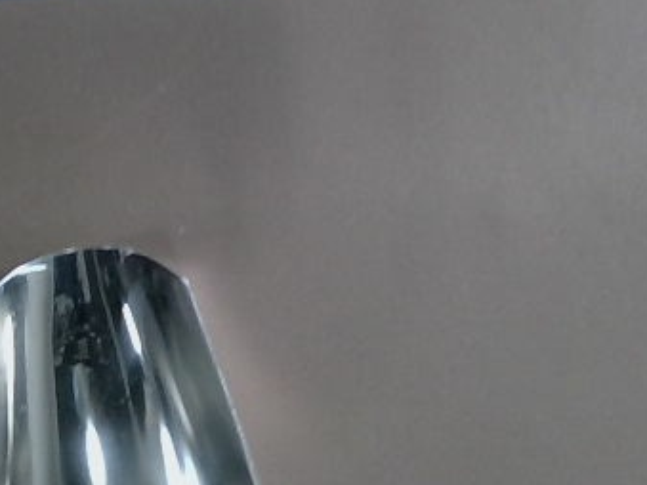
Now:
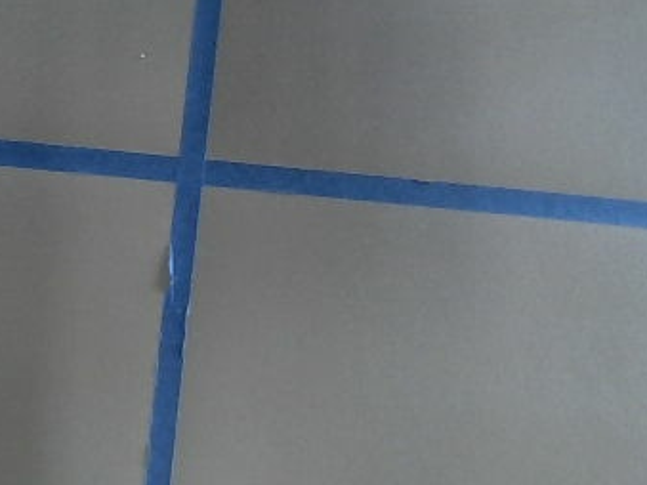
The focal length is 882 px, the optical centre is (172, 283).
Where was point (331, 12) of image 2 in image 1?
out of view
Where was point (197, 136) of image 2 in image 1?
out of view
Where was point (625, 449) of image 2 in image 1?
out of view
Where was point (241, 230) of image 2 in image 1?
out of view
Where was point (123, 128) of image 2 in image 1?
out of view
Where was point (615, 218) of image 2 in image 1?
out of view
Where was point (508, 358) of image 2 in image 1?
out of view
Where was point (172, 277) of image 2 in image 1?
out of view
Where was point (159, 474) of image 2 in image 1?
out of view
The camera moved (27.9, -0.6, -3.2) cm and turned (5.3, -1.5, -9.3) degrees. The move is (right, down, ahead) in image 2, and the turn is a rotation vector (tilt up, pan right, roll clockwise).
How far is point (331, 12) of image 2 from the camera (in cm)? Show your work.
In image 1: out of view, so can't triangulate
Depth by eye: about 34.0 cm
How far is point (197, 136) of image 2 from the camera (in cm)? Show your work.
In image 1: out of view, so can't triangulate
Depth by eye: about 34.0 cm
